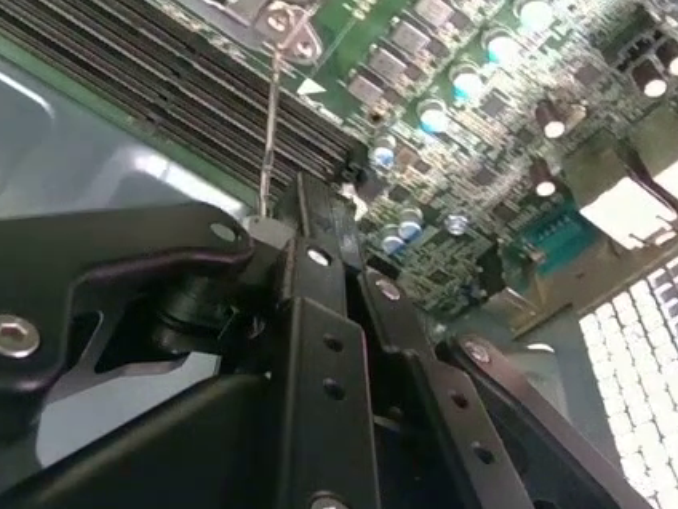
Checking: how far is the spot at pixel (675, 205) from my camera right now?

approx. 19.6 centimeters

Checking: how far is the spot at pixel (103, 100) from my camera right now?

approx. 21.2 centimeters

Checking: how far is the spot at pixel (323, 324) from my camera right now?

approx. 9.8 centimeters

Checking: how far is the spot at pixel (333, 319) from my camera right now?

approx. 10.1 centimeters

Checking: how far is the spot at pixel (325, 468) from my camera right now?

approx. 7.1 centimeters

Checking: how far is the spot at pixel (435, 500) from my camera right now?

approx. 8.4 centimeters

